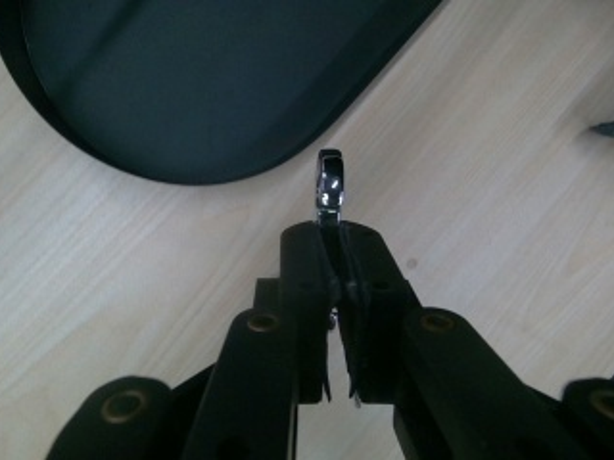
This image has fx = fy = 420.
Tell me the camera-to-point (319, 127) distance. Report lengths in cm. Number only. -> 20.9
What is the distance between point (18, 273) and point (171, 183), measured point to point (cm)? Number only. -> 8.3
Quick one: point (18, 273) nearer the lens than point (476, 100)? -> Yes
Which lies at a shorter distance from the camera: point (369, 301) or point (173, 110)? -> point (369, 301)
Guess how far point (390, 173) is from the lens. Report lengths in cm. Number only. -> 22.2
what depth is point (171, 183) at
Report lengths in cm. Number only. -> 19.5
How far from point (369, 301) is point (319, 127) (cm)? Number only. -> 14.5
